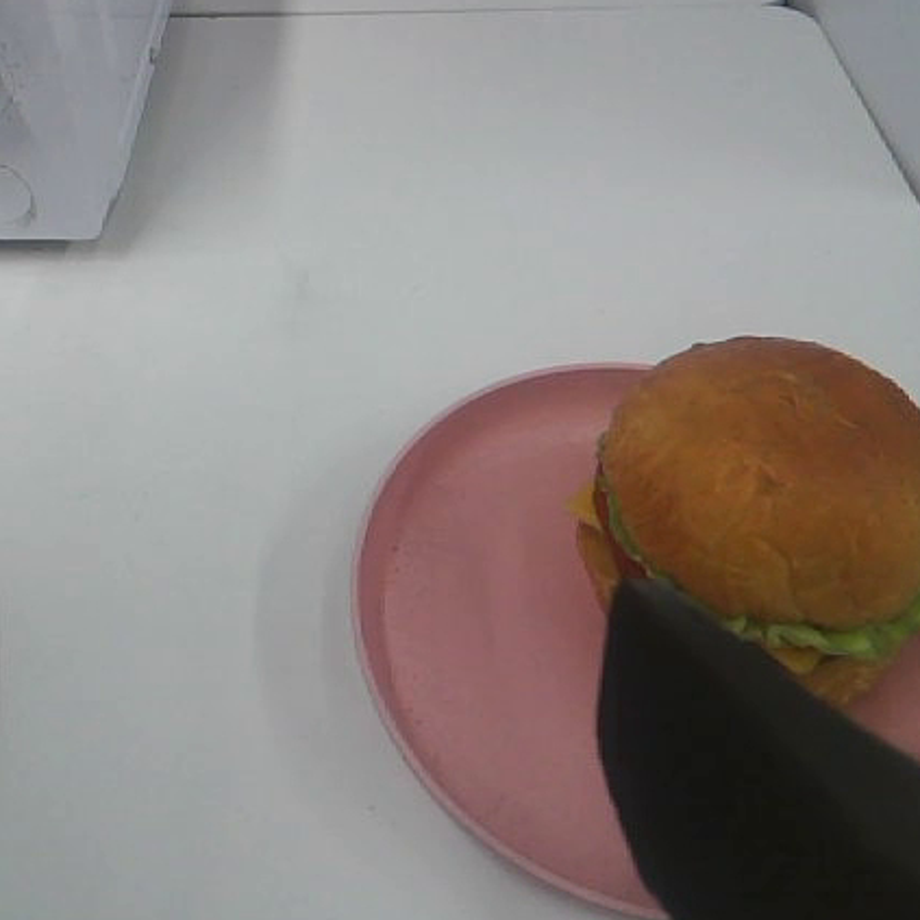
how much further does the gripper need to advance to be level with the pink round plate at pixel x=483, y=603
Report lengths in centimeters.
23.4
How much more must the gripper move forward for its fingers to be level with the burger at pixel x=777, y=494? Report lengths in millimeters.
168
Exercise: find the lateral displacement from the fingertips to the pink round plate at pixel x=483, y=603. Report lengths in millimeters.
68 to the right
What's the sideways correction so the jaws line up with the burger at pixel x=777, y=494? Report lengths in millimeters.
134 to the right
